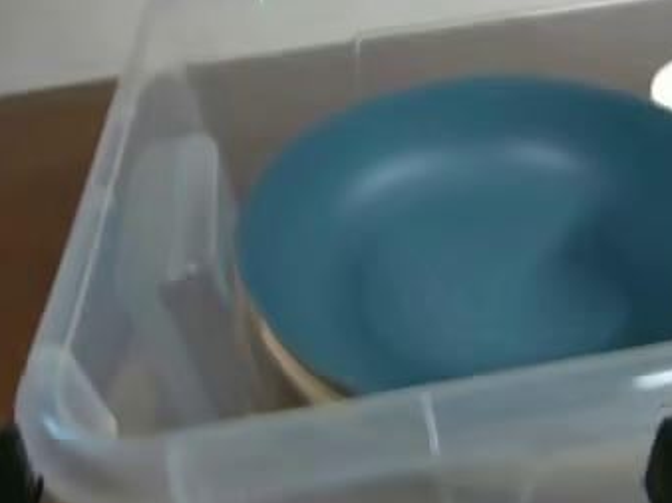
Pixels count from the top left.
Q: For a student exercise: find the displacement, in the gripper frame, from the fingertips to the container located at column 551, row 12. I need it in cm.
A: 10.7 cm to the right, 2.4 cm up and 28.6 cm forward in the hand's frame.
